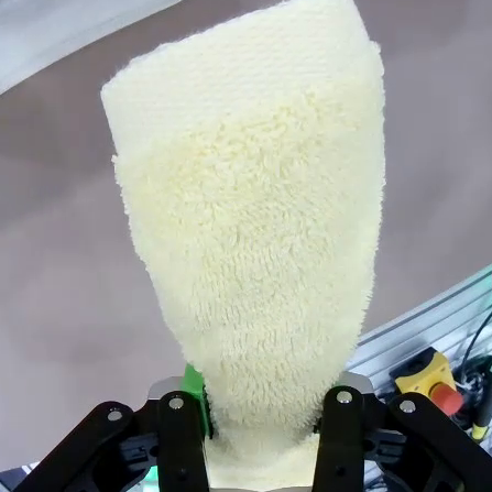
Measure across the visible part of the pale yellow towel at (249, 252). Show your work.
Real size ~ 6.0 cm
Endpoints: (151, 278), (381, 218)
Size in the image = sqrt((381 - 151)**2 + (278 - 218)**2) = 238 px
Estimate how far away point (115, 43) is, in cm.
25.7
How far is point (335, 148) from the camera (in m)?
0.08
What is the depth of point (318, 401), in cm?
11.1
